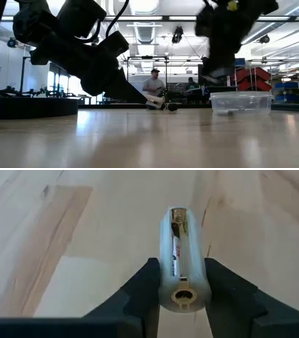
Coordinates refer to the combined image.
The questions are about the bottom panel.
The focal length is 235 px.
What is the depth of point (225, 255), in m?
0.149
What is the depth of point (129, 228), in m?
0.170
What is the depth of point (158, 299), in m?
0.087
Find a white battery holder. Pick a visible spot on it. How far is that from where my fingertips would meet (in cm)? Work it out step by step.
Where the fingertips would meet: at (181, 268), depth ≈ 11.0 cm
White battery holder: at (181, 260), depth ≈ 9.6 cm
Forward = object depth − fingertip depth = 9.6 − 11.0 = -1.4 cm
Right of the fingertips ≈ -0.1 cm
Down from the fingertips ≈ -0.5 cm
Straight-line distance = √(forward² + right² + down²) = √((-1.4)² + (-0.1)² + (-0.5)²) = 1.5 cm
